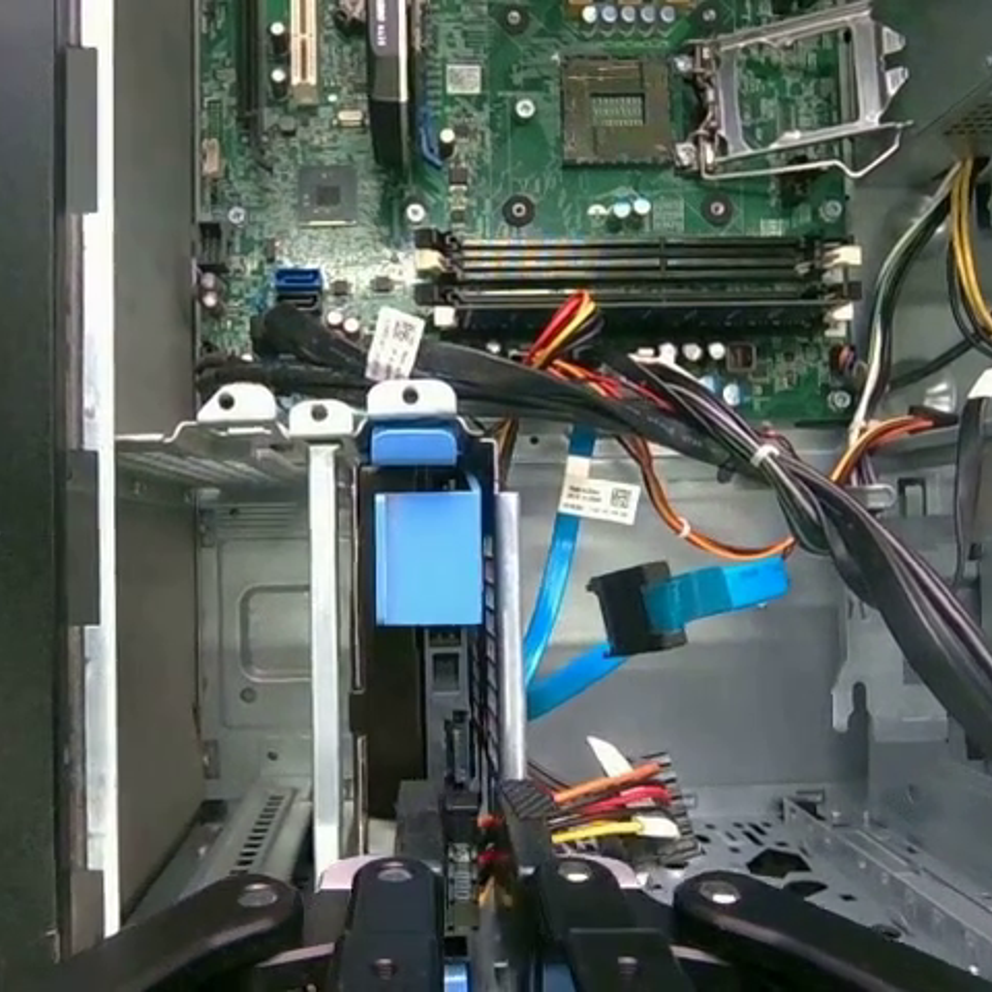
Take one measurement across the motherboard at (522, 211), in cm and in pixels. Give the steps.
Physical size ≈ 24.3 cm
Endpoints: (197, 211), (846, 211)
Size in the image = 846 - 197 = 649 px
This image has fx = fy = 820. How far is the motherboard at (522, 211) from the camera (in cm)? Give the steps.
Depth = focal length * physical size / size in the image = 820 * 24.3 / 649 = 30.7 cm
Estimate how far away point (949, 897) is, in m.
0.234
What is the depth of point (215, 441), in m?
0.180
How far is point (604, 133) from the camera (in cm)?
30.6
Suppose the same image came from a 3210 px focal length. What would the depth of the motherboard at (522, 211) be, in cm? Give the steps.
Depth = focal length * physical size / size in the image = 3210 * 24.3 / 649 = 120.2 cm
